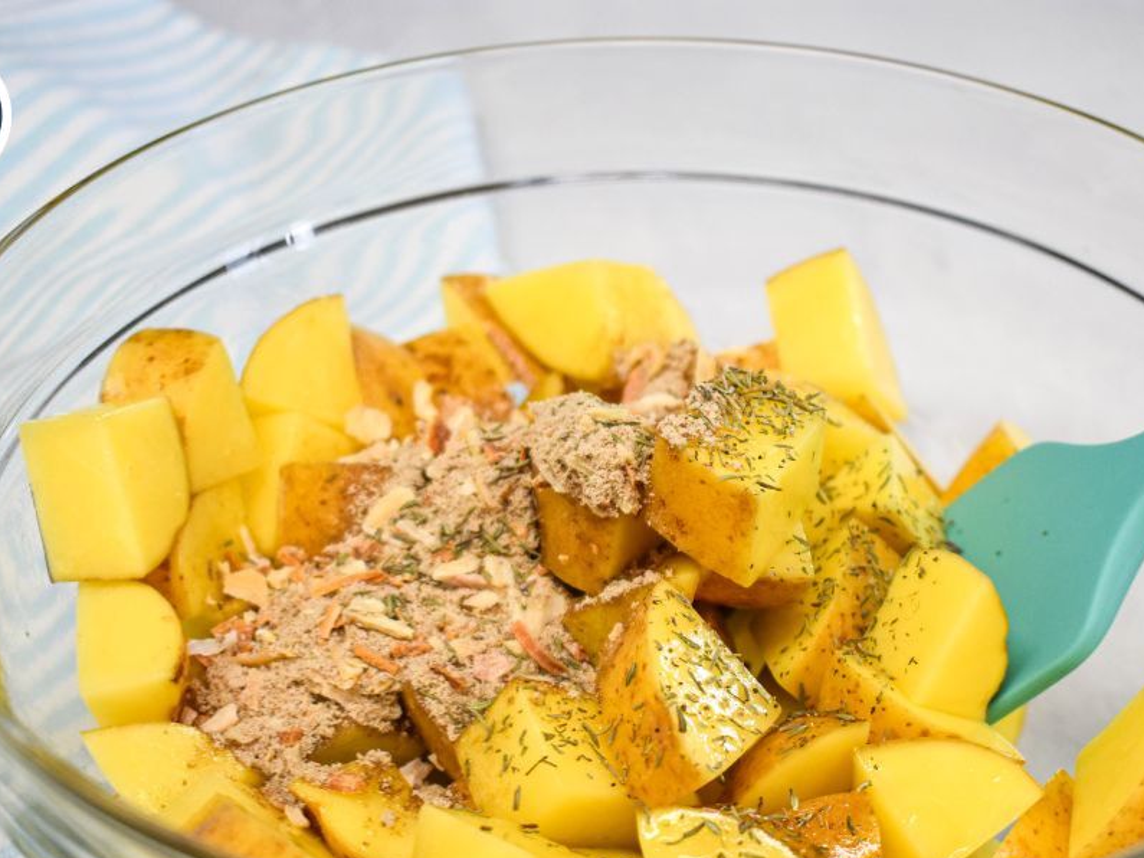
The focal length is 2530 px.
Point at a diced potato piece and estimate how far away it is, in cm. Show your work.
Position in the image: (675, 700)
Edge pixels: (661, 580), (687, 795)
Apparent size = √((687 − 661)² + (795 − 580)²) = 217 px
Actual size ≈ 3.7 cm
Depth = focal length × actual size ÷ apparent size = 2530 × 3.7 ÷ 217 = 43.1 cm
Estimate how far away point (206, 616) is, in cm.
49.1
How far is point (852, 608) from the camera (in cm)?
48.1
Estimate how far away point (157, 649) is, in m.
0.469
